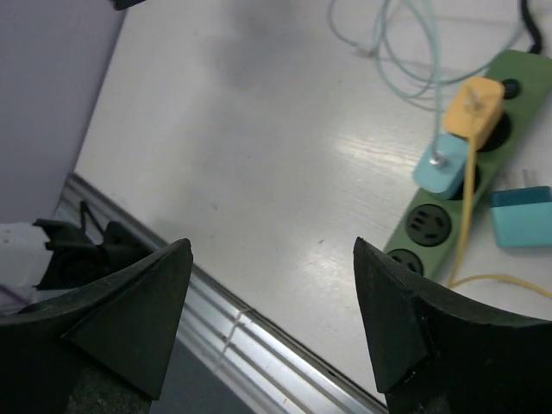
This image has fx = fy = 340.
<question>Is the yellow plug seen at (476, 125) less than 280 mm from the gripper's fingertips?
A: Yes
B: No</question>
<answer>A</answer>
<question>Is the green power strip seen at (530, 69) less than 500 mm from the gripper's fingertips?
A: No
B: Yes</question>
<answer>B</answer>
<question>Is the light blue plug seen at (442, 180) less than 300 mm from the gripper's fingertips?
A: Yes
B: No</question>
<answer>A</answer>
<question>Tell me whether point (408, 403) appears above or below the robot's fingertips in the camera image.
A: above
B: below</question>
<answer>B</answer>
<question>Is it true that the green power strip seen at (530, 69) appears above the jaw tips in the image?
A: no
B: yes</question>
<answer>B</answer>
